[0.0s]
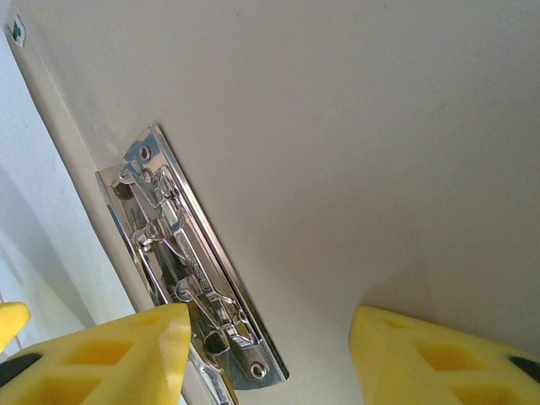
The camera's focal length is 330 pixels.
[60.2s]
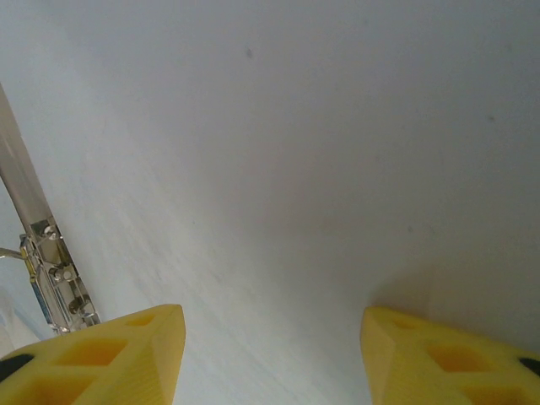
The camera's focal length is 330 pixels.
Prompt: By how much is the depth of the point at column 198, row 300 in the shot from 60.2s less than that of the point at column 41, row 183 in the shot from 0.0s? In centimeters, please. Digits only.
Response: 5.6

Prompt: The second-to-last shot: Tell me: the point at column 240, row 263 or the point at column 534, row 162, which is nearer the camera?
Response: point at column 534, row 162

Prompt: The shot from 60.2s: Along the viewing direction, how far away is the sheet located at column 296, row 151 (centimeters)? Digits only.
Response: 9.0

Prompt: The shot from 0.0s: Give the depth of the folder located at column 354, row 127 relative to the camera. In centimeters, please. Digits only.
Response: 8.0

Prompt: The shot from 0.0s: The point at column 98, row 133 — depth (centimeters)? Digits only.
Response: 14.7

